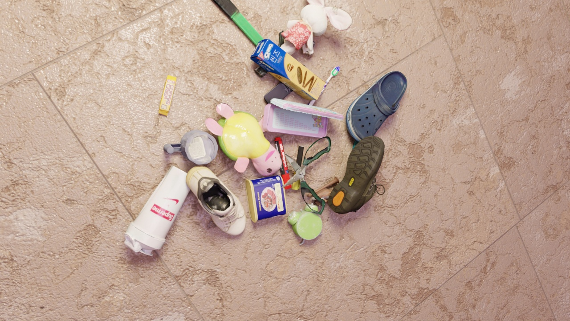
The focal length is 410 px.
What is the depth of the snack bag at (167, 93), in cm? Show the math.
Edge pixels: (172, 75), (162, 114)
Physical size parallel to the image plane ≈ 10.0 cm
Size in pixels = √((172 − 162)² + (114 − 75)²) = 40 px
Distance from the camera = focal length × physical size / size in pixels = 410 × 10.0 / 40 = 102.5 cm
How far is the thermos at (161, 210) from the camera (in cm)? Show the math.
Edge pixels: (181, 169), (136, 252)
Physical size parallel to the image plane ≈ 23.1 cm
Size in pixels = √((181 − 136)² + (252 − 169)²) = 94 px
Distance from the camera = focal length × physical size / size in pixels = 410 × 23.1 / 94 = 100.8 cm
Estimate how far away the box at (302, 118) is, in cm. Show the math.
Edge pixels: (267, 104), (342, 119)
Physical size parallel to the image plane ≈ 20.2 cm
Size in pixels = √((342 − 267)² + (119 − 104)²) = 76 px
Distance from the camera = focal length × physical size / size in pixels = 410 × 20.2 / 76 = 109.0 cm
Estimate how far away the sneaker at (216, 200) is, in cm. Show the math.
Edge pixels: (191, 167), (242, 232)
Physical size parallel to the image plane ≈ 20.5 cm
Size in pixels = √((242 − 191)² + (232 − 167)²) = 83 px
Distance from the camera = focal length × physical size / size in pixels = 410 × 20.5 / 83 = 101.3 cm
